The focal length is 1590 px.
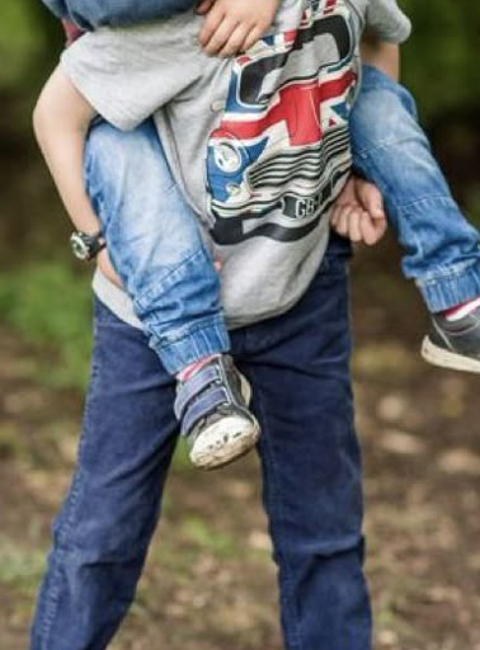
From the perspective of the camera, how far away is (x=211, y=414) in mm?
2660

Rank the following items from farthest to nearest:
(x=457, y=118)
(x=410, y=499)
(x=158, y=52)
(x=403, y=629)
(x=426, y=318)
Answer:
1. (x=457, y=118)
2. (x=426, y=318)
3. (x=410, y=499)
4. (x=403, y=629)
5. (x=158, y=52)

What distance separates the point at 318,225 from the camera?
2907 millimetres

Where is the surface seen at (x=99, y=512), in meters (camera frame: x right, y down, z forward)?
(-0.26, 0.35, 3.00)

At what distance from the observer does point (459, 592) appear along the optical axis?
442 cm

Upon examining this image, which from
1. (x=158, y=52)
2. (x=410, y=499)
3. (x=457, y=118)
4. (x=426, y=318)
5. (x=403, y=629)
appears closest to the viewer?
(x=158, y=52)

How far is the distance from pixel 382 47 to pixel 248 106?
0.38 meters

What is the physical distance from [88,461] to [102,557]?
182 millimetres

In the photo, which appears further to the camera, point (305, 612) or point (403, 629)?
point (403, 629)

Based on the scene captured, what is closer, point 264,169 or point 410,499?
point 264,169

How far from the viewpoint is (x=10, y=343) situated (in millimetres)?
5976

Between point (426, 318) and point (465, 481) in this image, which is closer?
point (465, 481)

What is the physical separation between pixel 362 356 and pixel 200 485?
1235 mm

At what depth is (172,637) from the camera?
13.5ft

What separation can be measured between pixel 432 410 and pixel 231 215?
2.93m

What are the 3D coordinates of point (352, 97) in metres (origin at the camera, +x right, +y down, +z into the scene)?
(0.20, -0.41, 2.84)

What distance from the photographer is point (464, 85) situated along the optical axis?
7955mm

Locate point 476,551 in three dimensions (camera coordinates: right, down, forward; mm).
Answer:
(689, 658, 4667)

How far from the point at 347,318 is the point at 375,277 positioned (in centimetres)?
372

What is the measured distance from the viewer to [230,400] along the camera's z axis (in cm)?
268

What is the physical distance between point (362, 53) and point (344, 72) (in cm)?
19

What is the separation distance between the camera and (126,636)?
409 cm

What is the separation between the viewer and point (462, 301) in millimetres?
2914
